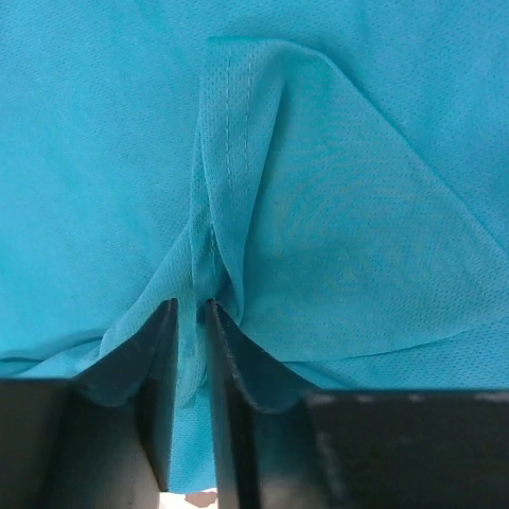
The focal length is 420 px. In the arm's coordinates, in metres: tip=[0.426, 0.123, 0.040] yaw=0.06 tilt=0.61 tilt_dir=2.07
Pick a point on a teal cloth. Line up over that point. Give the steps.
Teal cloth: pixel (66, 164)
Going straight down, the gripper lands at: (199, 297)
Gap right in the image: about -0.059 m
Gap up in the image: about 0.048 m
Image right, in the arm's axes = (cos(yaw), sin(yaw)) = (cos(0.06), sin(0.06)) = (0.998, 0.060)
Image up, in the arm's axes = (-sin(yaw), cos(yaw)) = (-0.060, 0.998)
Move = gap right * image right + gap up * image up = -0.059 * (0.998, 0.060) + 0.048 * (-0.060, 0.998) = (-0.062, 0.044) m
Goal = tip + move = (0.426, 0.123) + (-0.062, 0.044) = (0.364, 0.167) m
Distance to move = sqrt((-0.062)^2 + 0.044^2) = 0.076 m
Lined up to begin with (within 0.02 m)? 0.076 >= 0.02, so no
